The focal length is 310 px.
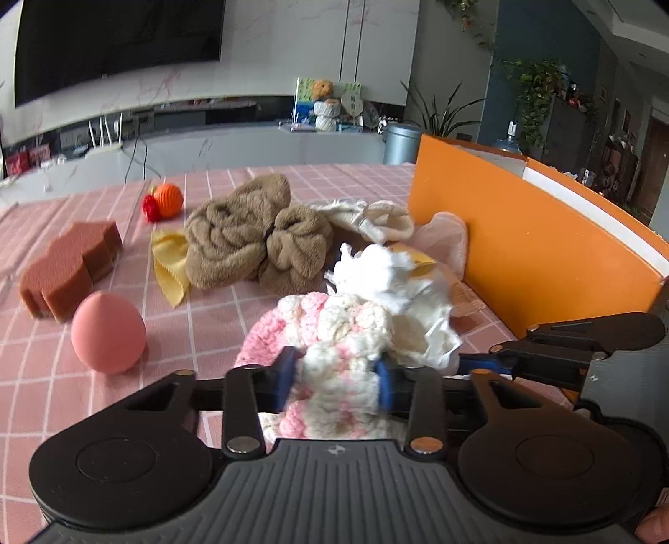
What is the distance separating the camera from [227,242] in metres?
0.229

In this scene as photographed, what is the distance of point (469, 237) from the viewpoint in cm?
27.2

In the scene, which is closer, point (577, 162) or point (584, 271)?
point (584, 271)

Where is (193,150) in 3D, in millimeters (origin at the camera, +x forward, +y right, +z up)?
(1277, -671, 610)

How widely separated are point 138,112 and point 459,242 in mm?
1719

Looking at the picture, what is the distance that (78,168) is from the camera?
1045 millimetres

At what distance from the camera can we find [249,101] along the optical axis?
1.466 m

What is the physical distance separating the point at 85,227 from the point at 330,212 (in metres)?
0.262

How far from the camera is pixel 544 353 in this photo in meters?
0.124

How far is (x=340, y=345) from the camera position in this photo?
0.123 m

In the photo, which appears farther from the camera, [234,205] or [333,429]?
[234,205]

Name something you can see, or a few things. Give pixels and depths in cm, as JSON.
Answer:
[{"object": "counter", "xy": [209, 318], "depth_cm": 22.3}, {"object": "red attachment", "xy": [150, 209], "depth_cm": 32.5}]

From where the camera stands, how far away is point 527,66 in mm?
1772

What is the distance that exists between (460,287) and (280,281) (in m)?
0.139

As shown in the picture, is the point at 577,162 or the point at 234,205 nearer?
the point at 234,205

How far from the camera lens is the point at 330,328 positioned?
5.13 inches

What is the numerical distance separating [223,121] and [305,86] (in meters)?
0.492

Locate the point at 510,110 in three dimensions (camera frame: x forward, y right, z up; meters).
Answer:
(2.055, 1.491, 1.433)
